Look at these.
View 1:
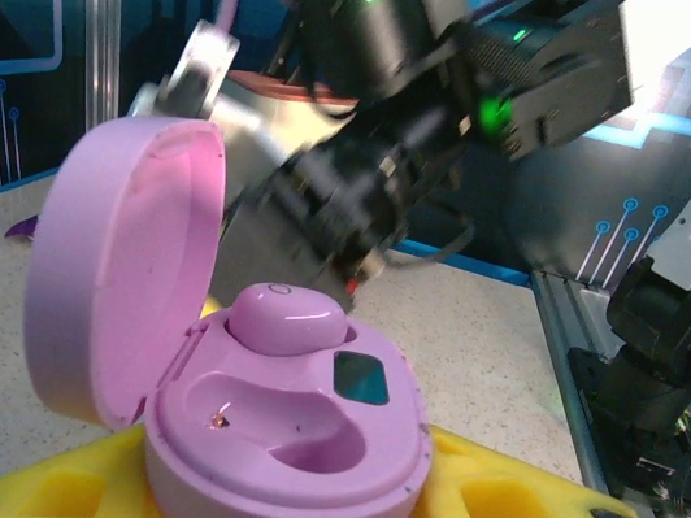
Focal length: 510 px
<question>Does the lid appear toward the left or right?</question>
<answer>Left</answer>
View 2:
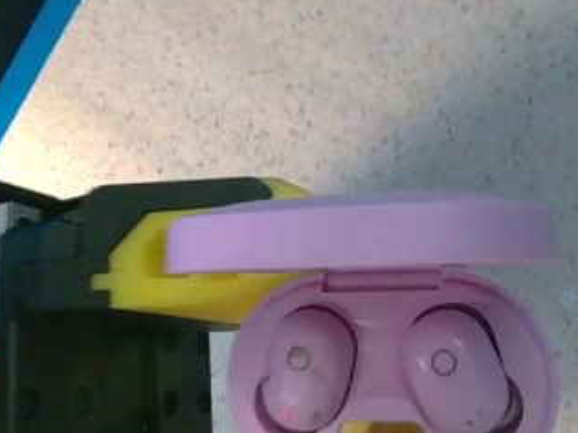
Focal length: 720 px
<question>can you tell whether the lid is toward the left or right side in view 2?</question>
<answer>Right</answer>
